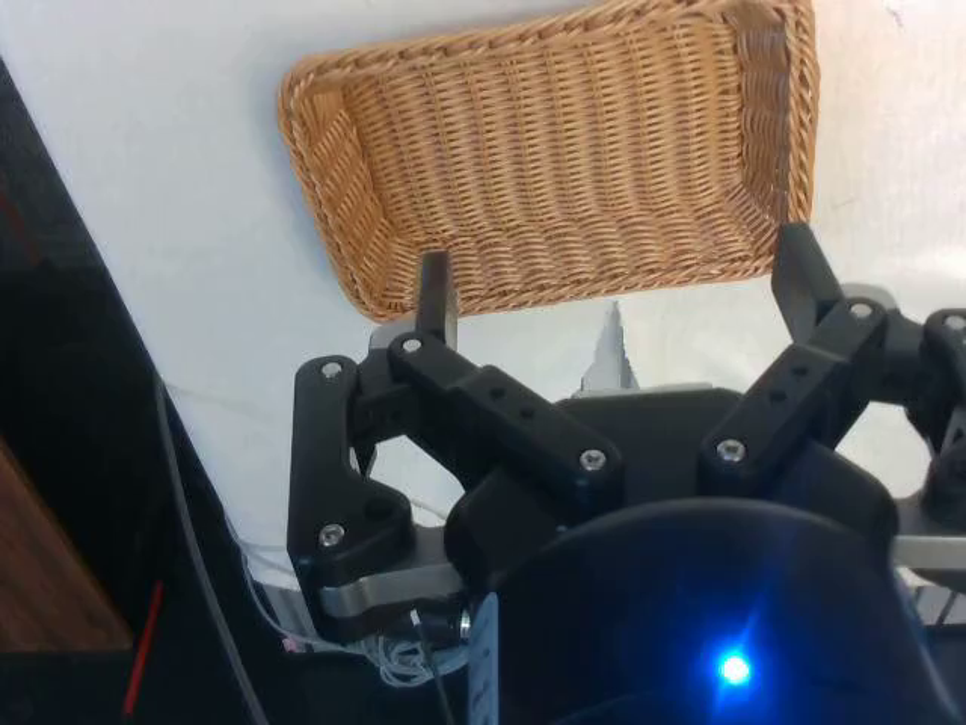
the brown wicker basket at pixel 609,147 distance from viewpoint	585 mm
